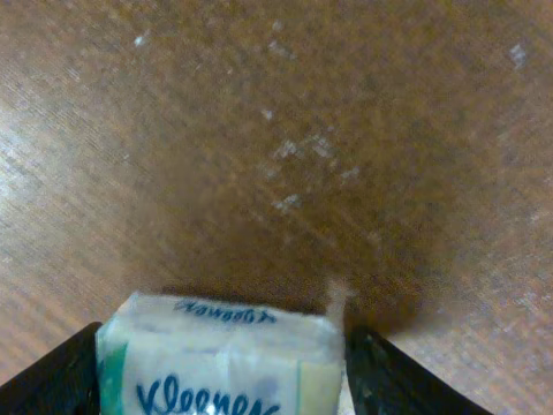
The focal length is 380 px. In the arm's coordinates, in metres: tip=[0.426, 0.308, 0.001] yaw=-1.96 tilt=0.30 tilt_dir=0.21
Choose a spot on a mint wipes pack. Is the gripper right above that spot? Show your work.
Mint wipes pack: pixel (201, 356)
Where the gripper would land: (226, 343)
Gap right in the picture ≈ -0.001 m
Gap up in the picture ≈ 0.008 m (as if seen from straight overhead; perspective puts the point's pixel below the landing spot)
Picture right, in the arm's axes = (cos(yaw), sin(yaw)) = (cos(-1.96), sin(-1.96)) = (-0.379, -0.925)
Picture up, in the arm's axes = (-sin(yaw), cos(yaw)) = (0.925, -0.379)
Move = gap right * picture right + gap up * picture up = -0.001 * (-0.379, -0.925) + 0.008 * (0.925, -0.379) = (0.008, -0.002) m
New position = tip + move = (0.426, 0.308) + (0.008, -0.002) = (0.434, 0.306) m
Distance to move = sqrt(0.008^2 + (-0.002)^2) = 0.008 m
Lined up (within 0.02 m)? 0.008 < 0.02, so yes
